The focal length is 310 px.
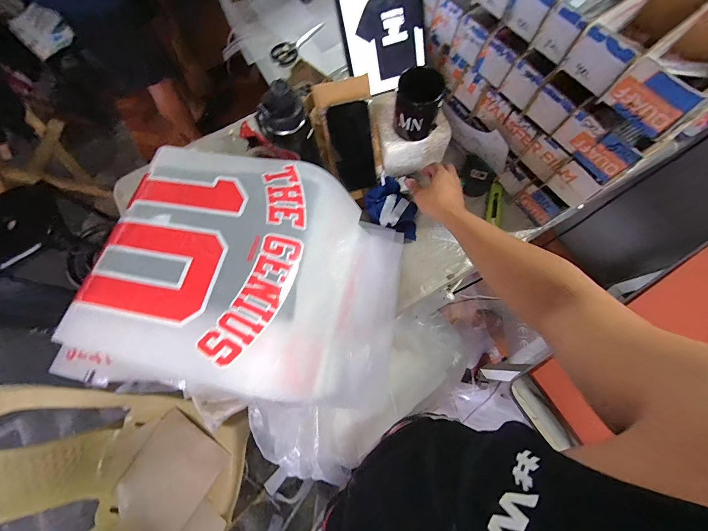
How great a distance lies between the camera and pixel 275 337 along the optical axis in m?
0.385

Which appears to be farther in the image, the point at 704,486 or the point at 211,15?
the point at 211,15

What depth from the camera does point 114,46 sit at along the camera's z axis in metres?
1.371

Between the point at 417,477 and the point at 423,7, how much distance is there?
2.541 feet

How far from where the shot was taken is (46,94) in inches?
64.61

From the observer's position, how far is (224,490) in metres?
0.852

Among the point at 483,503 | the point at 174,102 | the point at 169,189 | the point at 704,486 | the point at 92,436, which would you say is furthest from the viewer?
the point at 174,102

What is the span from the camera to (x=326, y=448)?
29.50 inches

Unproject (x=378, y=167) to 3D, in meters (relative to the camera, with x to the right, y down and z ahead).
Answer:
(0.050, -0.202, 0.645)

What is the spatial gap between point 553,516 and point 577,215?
1.332 metres

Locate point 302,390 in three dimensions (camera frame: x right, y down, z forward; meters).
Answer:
(-0.070, 0.171, 0.428)

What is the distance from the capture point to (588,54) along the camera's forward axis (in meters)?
0.442

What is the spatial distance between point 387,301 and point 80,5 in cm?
171.0

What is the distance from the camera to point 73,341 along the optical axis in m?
0.380

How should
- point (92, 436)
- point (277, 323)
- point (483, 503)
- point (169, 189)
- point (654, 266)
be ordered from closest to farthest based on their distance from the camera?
1. point (483, 503)
2. point (277, 323)
3. point (169, 189)
4. point (92, 436)
5. point (654, 266)

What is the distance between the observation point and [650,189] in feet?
3.156

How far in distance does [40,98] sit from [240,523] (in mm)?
2271

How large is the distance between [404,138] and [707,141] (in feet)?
2.596

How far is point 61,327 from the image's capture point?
38.3cm

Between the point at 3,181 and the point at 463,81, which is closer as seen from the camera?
the point at 463,81

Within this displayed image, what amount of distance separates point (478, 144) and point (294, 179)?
41.1 centimetres

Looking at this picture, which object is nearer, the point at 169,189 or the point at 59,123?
the point at 169,189

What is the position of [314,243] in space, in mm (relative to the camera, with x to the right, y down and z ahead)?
(-58, -31, 458)
